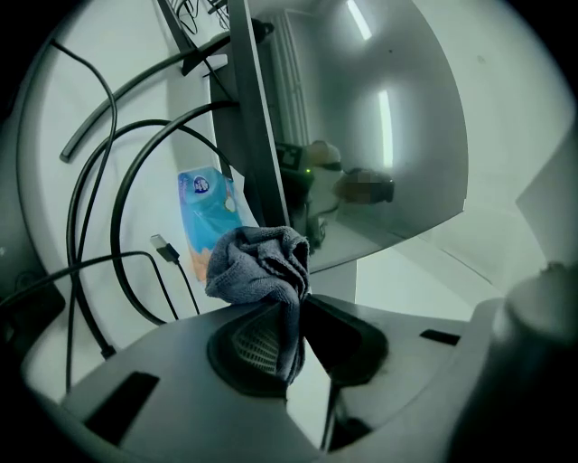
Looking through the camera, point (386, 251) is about 191.6 cm away.
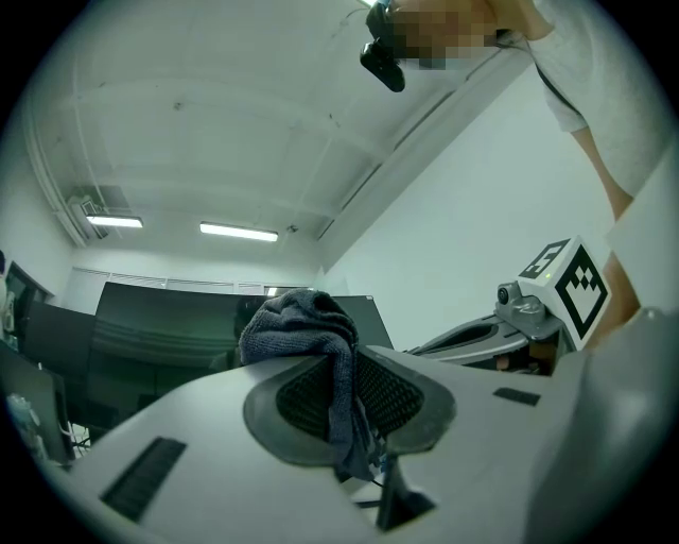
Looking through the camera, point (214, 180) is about 189.0 cm away.
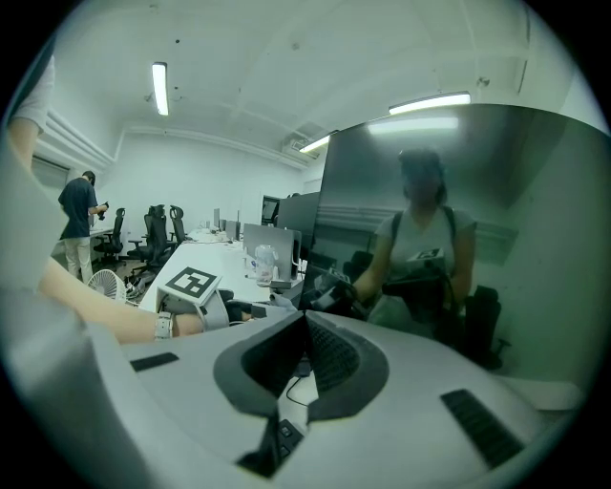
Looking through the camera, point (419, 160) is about 13.3 cm away.
